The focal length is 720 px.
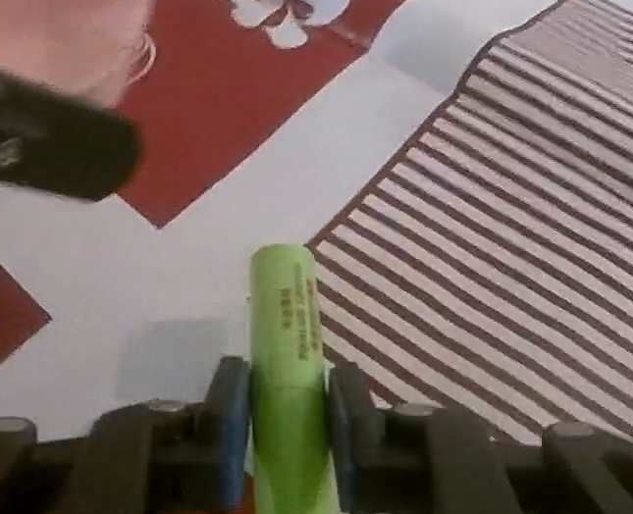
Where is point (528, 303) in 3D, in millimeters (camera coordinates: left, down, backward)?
(-60, 14, -202)

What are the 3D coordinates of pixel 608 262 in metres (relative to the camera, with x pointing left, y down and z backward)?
(-0.088, 0.003, -0.209)

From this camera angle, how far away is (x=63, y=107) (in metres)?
0.115

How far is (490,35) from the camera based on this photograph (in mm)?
254

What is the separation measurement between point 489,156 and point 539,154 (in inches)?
0.67

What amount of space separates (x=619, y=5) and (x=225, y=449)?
28.1 centimetres

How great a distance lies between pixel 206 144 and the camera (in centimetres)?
23.3

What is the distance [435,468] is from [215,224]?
0.473 ft

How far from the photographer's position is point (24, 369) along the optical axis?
187mm

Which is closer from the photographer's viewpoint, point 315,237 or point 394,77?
point 315,237

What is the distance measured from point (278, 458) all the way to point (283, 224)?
0.335 feet

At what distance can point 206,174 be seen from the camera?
22.7 cm

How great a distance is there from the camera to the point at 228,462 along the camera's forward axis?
3.90 inches

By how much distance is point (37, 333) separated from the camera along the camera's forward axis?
7.60 inches

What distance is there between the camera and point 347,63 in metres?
0.255

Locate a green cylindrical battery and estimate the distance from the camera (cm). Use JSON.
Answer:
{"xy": [294, 421], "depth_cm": 13.0}

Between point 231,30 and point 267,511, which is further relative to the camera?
point 231,30

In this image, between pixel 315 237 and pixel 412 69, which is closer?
pixel 315 237
